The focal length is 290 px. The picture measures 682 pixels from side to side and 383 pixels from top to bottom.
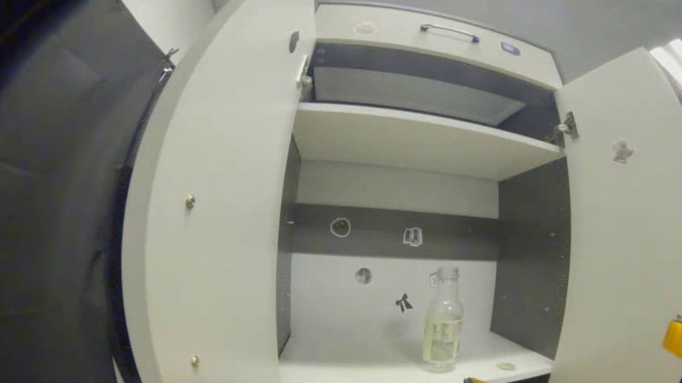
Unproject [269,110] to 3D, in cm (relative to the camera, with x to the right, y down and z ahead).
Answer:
(-7.3, -9.4, 27.6)

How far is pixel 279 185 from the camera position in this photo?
0.351 meters

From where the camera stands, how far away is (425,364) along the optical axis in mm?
406

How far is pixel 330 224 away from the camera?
63.7 cm

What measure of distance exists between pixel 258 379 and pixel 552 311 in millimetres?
512

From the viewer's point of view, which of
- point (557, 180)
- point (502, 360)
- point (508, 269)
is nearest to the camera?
point (502, 360)

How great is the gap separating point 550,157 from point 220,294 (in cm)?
59.6

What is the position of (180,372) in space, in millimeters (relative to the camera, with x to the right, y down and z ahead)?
(-85, 94, 99)

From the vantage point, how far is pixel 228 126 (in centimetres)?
18.1

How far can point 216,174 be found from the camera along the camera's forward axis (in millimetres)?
169

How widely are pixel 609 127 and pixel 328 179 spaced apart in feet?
1.910

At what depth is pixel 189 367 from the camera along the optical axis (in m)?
0.109

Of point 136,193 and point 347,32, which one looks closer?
point 136,193

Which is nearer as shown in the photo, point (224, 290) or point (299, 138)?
point (224, 290)

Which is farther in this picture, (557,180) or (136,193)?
(557,180)

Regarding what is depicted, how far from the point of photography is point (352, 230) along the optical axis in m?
0.634

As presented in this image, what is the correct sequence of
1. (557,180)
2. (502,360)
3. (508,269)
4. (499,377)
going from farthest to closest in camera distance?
(508,269) → (557,180) → (502,360) → (499,377)

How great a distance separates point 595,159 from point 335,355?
0.623 m

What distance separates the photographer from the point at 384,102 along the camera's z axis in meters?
0.703

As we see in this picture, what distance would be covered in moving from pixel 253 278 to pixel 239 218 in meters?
0.071

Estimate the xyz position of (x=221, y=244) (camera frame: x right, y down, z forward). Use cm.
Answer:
(-8.1, 3.7, 17.9)

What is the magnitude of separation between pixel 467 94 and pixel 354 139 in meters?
0.305

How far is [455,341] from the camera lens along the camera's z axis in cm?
38.6
